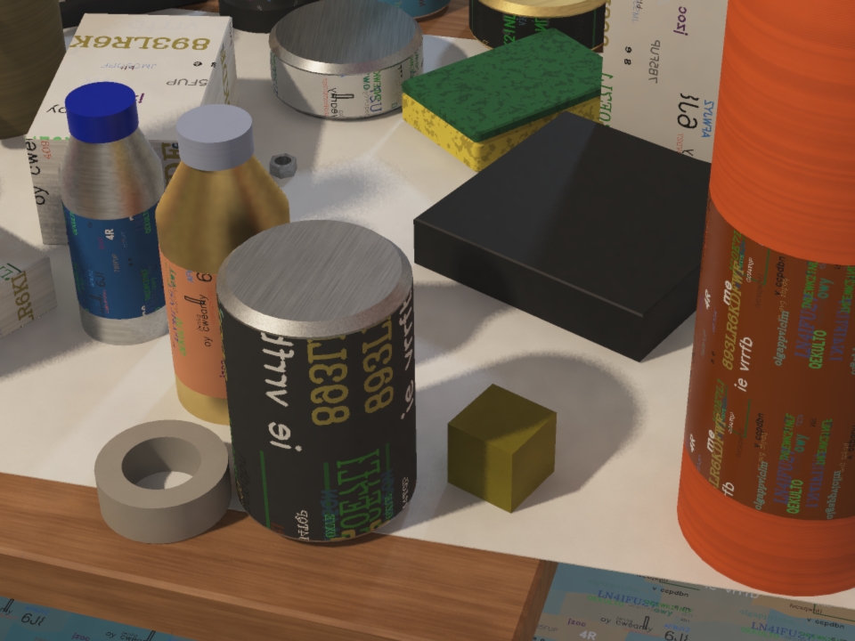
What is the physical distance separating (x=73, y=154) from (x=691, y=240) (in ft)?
0.930

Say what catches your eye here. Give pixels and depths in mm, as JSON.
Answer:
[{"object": "can", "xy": [345, 58], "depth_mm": 951}, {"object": "box", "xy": [579, 233], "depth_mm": 830}]

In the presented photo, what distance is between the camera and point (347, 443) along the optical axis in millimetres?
672

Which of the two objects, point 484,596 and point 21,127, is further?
point 21,127

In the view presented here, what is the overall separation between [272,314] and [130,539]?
12.8 centimetres

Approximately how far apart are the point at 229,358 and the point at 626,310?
0.199 meters

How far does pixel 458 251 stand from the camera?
2.735ft

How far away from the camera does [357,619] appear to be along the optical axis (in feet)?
2.210

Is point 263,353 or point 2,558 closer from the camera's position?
point 263,353

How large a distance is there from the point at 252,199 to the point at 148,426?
10.6 centimetres

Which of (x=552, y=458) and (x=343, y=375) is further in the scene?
(x=552, y=458)

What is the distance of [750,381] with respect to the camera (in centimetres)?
63.0

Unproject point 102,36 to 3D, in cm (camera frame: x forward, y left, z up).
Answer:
(91.6, 16.7, 14.6)

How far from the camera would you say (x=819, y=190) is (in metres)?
0.572

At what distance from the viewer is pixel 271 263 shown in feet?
2.195

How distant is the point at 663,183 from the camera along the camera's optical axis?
86.4 cm

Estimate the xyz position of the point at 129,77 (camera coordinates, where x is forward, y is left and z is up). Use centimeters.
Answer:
(88.2, 14.8, 12.0)

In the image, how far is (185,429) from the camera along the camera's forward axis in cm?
73.3
